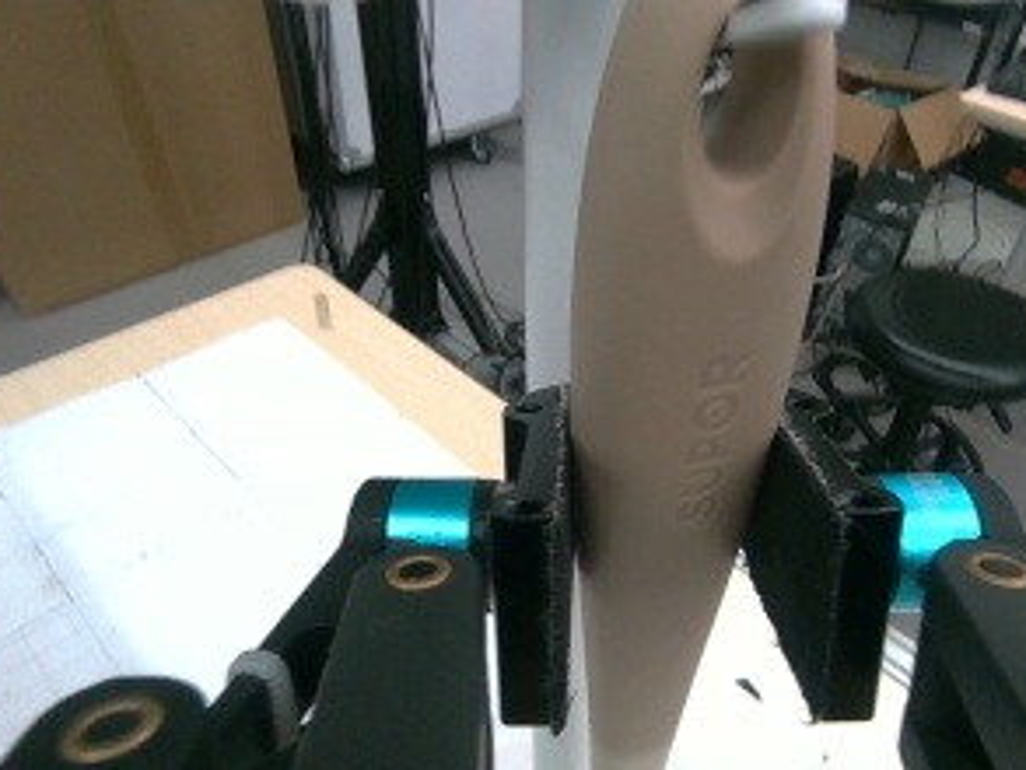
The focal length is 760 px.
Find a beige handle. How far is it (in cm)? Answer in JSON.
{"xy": [702, 194], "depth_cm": 7.1}
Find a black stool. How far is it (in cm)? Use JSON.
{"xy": [950, 334], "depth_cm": 110.4}
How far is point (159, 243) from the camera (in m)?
1.842
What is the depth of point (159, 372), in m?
0.647
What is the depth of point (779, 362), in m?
0.085
